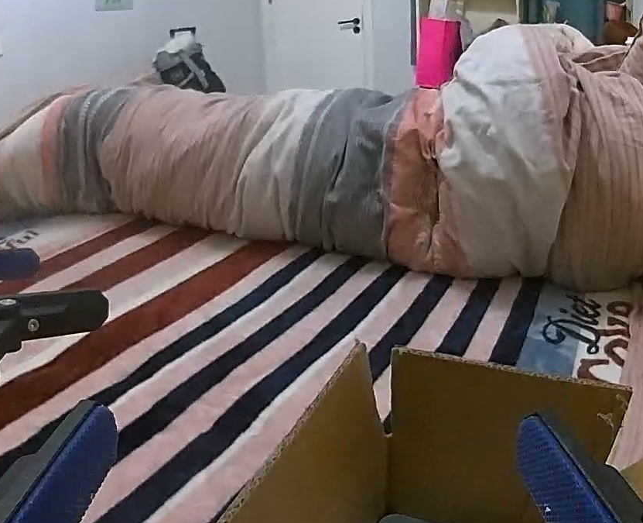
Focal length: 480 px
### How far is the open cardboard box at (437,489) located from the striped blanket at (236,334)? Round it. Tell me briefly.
Just about 36 cm.

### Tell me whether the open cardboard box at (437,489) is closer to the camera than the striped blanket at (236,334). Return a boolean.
True

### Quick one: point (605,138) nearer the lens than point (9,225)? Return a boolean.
True

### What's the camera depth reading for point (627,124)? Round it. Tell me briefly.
About 49 cm from the camera.

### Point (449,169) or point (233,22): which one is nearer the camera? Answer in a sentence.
Point (449,169) is closer to the camera.

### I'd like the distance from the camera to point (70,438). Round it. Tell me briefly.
Close to 9 cm.

